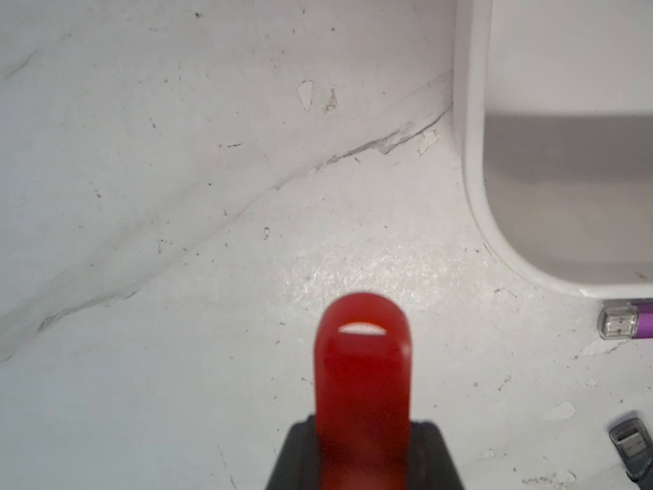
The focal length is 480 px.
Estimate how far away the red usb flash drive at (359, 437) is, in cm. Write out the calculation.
Actual size ≈ 1.6 cm
Edges: (318, 437), (408, 437)
Apparent size = 408 - 318 = 90 px
Depth = focal length · actual size / apparent size = 480 · 1.6 / 90 = 8.5 cm
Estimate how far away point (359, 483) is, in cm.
8.7
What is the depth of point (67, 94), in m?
0.192
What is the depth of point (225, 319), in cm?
22.8
